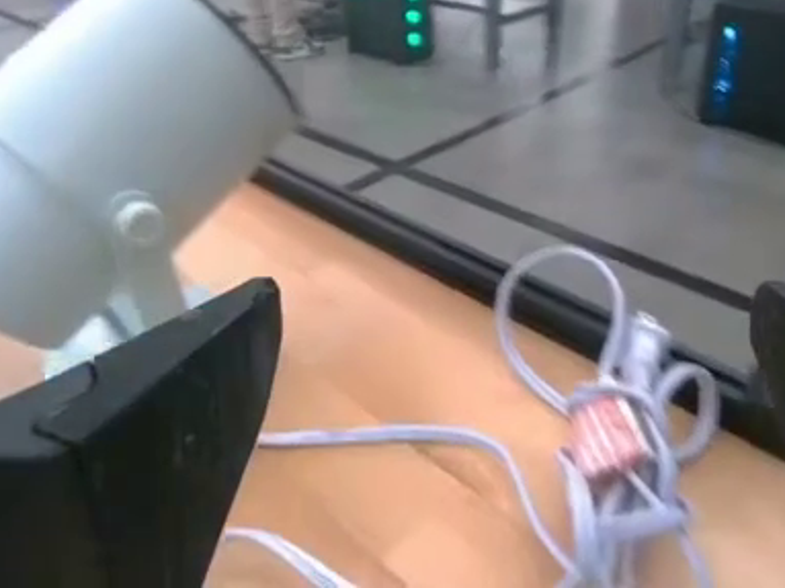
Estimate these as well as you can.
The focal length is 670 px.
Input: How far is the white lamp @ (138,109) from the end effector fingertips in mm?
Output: 218 mm in a straight line.
